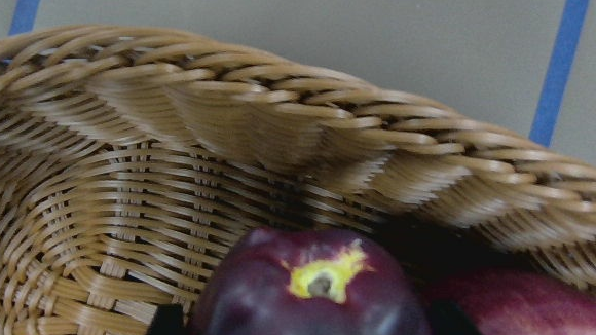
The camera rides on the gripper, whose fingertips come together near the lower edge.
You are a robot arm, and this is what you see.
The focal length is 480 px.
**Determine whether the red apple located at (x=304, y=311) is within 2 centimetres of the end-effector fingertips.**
No

